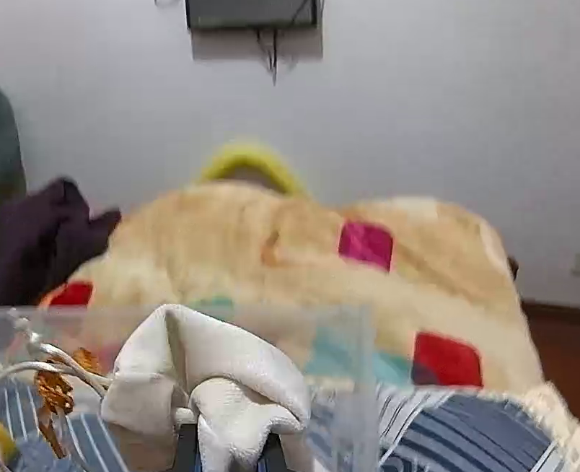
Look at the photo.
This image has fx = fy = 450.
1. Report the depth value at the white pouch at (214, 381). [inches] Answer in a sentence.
It's roughly 4.2 inches from the lens.
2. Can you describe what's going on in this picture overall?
A bunched piece of white fabric is held up close to the camera, in front of a clear, see-through container. Behind it are a striped blue cloth and a fuzzy beige blanket with colourful patches, heaped as if on a bed. A plain pale wall with a dark box mounted on it fills the background.
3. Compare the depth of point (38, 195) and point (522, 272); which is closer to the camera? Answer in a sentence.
Point (38, 195) is closer.
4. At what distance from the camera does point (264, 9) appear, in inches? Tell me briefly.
48.3 inches, roughly.
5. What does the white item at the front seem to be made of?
It seems to be made of soft woven fabric.
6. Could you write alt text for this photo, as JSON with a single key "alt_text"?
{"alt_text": "A bunched white cloth item in front of a clear container, with a striped blue cloth and a patterned beige blanket behind it against a pale wall."}
